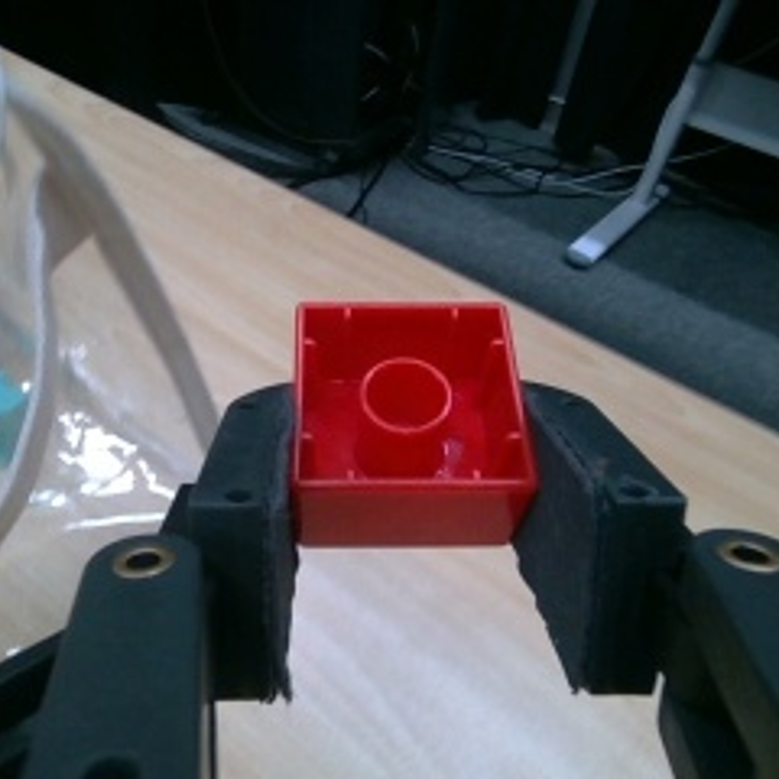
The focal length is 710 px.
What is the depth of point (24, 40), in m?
1.521
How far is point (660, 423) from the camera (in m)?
0.378
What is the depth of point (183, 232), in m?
0.450
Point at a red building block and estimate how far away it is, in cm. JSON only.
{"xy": [420, 394], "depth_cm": 9.8}
